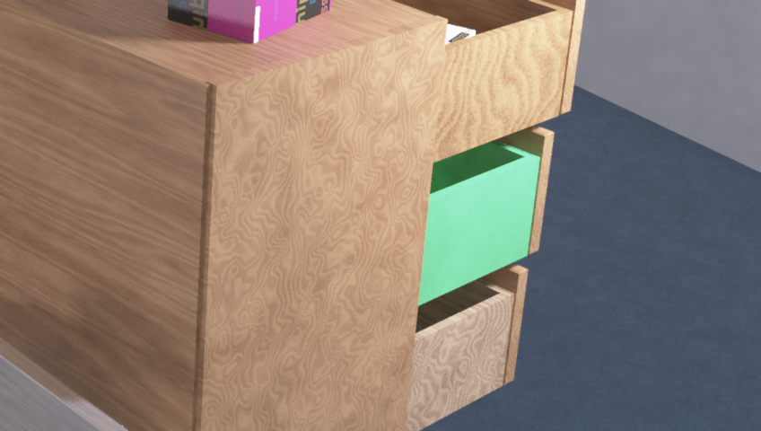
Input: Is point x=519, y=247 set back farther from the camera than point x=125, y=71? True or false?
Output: True
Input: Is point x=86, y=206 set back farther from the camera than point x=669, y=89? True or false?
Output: False
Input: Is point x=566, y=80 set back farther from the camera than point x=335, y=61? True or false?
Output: True
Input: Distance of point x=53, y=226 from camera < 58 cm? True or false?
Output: False
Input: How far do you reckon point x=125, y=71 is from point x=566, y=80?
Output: ~40.2 cm
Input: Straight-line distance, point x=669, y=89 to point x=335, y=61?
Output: ~352.9 cm
